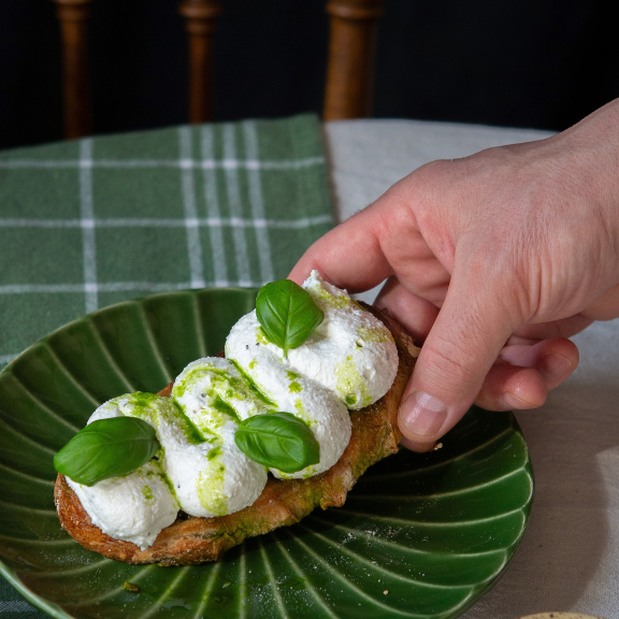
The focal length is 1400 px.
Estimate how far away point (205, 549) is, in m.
0.511
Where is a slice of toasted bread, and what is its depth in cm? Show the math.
Location: (274, 493)
Opposite edges: (103, 555), (397, 422)
Span in the image = sqrt((397 - 103)^2 + (555 - 422)^2) = 323 px
True span ≈ 12.1 cm
Distance = focal length * true span / span in the image = 1400 * 12.1 / 323 = 52.4 cm
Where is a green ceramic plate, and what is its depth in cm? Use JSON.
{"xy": [267, 577], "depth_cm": 51.2}
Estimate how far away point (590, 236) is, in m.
0.532
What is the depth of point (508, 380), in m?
0.581
